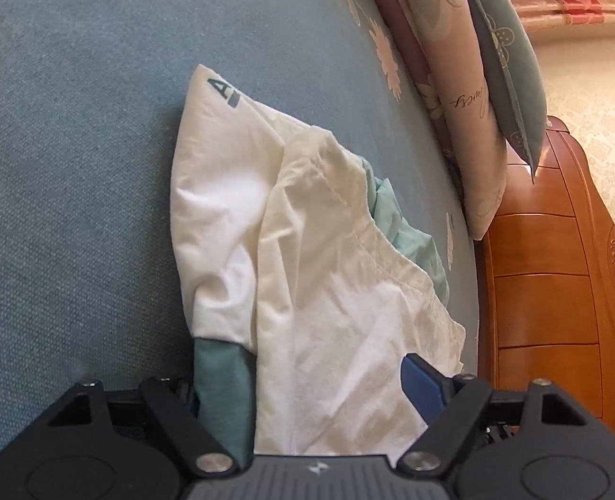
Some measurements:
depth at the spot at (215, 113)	128 millimeters
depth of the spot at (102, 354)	99 millimeters
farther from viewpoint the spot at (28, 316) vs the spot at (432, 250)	The spot at (432, 250)
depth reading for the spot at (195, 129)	122 millimeters
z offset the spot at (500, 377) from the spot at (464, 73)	334 millimeters
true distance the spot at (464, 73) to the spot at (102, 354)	766 millimeters
